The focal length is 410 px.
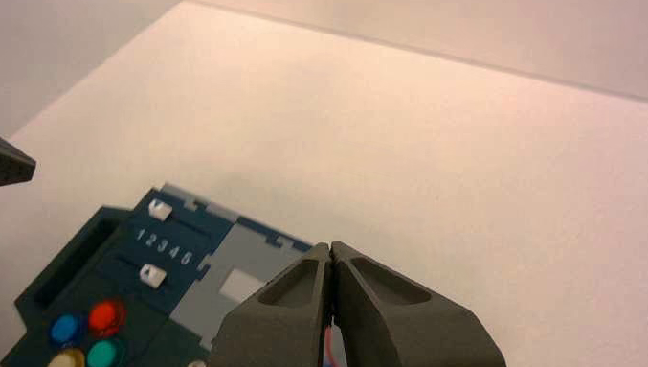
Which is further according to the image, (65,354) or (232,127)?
(232,127)

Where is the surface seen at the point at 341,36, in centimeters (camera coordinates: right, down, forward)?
(2.8, -24.3, 67.8)

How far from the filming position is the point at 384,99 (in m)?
0.572

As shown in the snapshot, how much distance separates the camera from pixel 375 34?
647 millimetres

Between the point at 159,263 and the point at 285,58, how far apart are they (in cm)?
41.9

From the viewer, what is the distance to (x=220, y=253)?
1.170ft

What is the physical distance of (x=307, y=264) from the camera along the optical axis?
115 mm

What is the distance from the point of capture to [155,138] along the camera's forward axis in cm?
58.5

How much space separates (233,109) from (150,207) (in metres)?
0.259

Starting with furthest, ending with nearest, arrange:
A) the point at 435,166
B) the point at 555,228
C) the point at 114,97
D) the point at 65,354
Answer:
the point at 114,97
the point at 435,166
the point at 555,228
the point at 65,354

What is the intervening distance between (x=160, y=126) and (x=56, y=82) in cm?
24.1

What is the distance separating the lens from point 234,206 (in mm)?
491

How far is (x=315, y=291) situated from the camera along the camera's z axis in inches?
3.81

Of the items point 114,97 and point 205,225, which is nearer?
point 205,225

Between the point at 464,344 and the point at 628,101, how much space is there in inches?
22.80

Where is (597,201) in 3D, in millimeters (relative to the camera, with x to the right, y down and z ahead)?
(286, 19, 438)

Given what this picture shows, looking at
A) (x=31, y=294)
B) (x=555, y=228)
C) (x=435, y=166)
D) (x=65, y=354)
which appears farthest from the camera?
(x=435, y=166)

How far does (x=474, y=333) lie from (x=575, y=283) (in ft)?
1.250

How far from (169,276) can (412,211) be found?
0.262 m

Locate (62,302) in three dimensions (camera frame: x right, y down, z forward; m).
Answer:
(-0.233, 0.106, 0.347)

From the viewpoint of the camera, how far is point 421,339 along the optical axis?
7.4cm

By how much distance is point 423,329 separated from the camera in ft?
0.252

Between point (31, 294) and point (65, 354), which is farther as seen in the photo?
point (31, 294)
